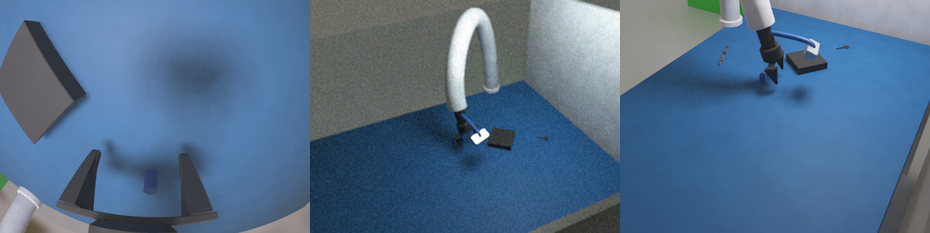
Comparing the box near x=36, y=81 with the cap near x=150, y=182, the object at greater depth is the cap.
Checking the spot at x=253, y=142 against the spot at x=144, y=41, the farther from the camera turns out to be the spot at x=253, y=142.
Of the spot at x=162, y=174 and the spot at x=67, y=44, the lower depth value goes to the spot at x=67, y=44.
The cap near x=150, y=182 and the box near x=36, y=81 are 15.3 centimetres apart.
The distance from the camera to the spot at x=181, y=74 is 11.1 centimetres.
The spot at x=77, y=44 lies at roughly 9.8 centimetres from the camera.
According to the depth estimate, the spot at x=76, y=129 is 13.7 centimetres from the camera.
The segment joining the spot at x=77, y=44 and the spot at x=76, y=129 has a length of 9.0 centimetres.
